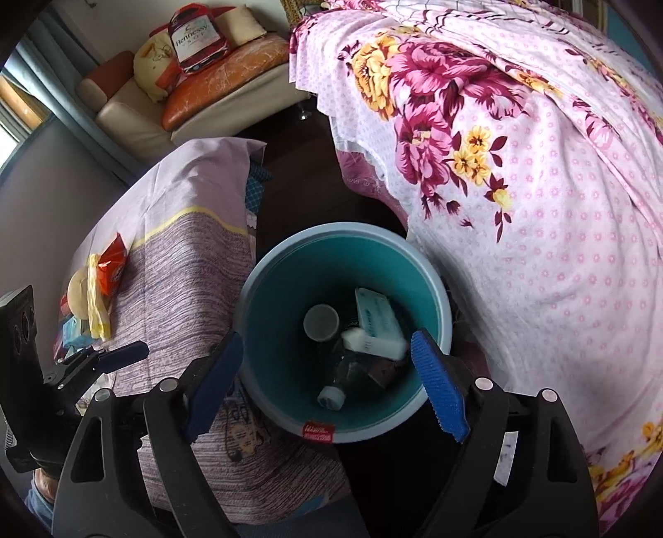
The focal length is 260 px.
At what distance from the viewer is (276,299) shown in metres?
0.326

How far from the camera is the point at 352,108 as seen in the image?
14.00 inches

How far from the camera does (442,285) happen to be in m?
0.229

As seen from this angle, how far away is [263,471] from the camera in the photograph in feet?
0.603

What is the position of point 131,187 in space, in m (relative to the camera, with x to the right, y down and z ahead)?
(-0.422, -0.172, 0.411)

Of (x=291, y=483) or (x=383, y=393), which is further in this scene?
(x=383, y=393)

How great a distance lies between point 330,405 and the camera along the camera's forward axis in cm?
28.1

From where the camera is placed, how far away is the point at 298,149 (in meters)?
1.096

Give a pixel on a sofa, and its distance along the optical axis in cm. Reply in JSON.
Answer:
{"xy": [199, 95], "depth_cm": 77.3}

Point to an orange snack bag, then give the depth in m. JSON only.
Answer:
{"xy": [113, 265], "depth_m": 0.259}

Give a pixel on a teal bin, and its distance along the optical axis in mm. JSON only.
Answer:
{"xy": [249, 315], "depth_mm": 284}

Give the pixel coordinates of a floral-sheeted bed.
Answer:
(539, 166)

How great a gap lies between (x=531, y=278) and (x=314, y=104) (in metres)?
1.256

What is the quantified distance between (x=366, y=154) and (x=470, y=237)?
32.3 centimetres

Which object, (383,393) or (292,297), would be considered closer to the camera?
(383,393)

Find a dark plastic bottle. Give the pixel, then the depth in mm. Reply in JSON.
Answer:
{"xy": [348, 368], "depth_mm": 318}

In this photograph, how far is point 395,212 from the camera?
0.556 meters

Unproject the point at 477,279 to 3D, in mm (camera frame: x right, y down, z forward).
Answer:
(156, 13, 232)

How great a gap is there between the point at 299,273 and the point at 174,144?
100.5 cm

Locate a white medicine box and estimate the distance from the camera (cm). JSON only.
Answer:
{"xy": [377, 327], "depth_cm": 31.2}

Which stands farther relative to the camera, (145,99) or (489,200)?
(145,99)

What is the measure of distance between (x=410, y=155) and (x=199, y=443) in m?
0.382

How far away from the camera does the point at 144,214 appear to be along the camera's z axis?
13.24 inches
